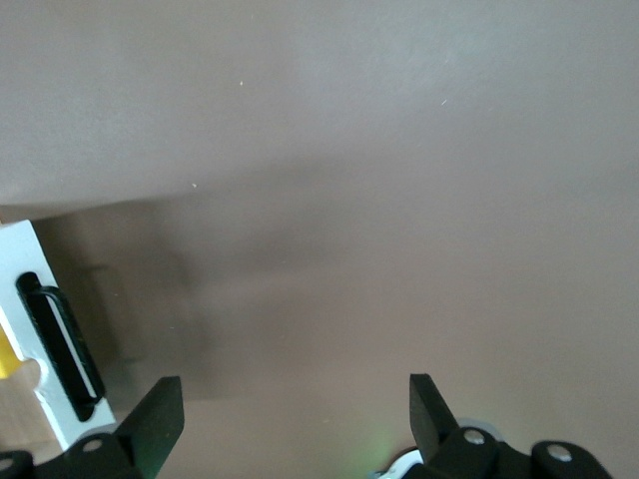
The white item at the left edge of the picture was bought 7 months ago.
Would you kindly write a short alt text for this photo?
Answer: Dark gripper fingers reach over a plain grey surface, with a white panel with a black handle at the left edge.
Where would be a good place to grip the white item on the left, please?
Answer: By its black handle
What distance separates the spot at pixel (482, 241) from the camera? Give it in millimetres. Tell me briefly.
Answer: That's 529mm.
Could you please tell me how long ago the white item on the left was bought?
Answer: It was bought 7 months ago.
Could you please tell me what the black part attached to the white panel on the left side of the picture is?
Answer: A handle
